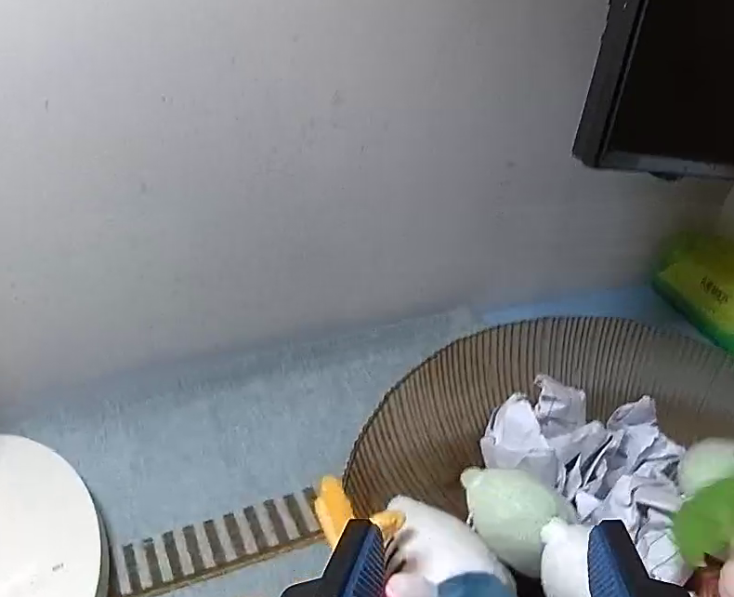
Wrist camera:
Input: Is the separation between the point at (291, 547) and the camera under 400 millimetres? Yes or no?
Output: yes
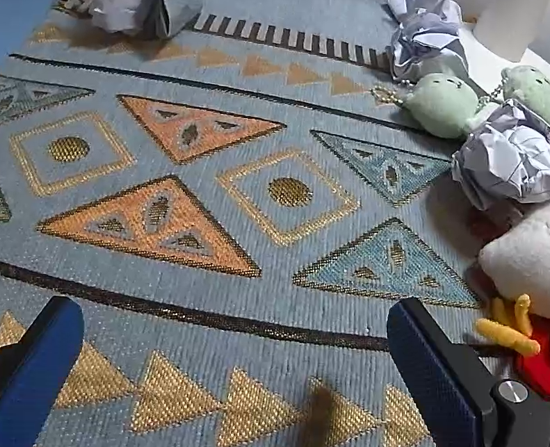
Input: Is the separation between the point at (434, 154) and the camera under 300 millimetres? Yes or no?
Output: yes
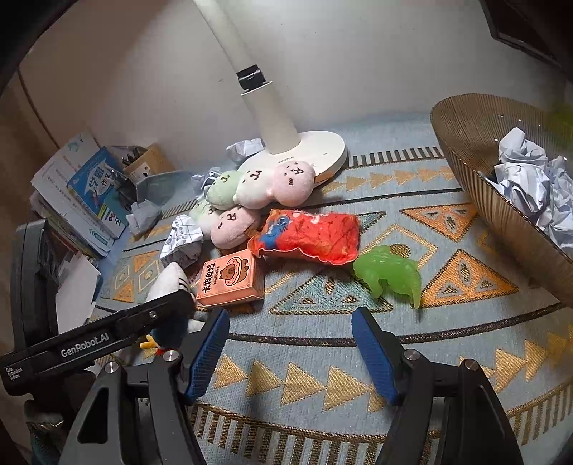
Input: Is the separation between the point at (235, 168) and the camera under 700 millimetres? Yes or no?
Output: yes
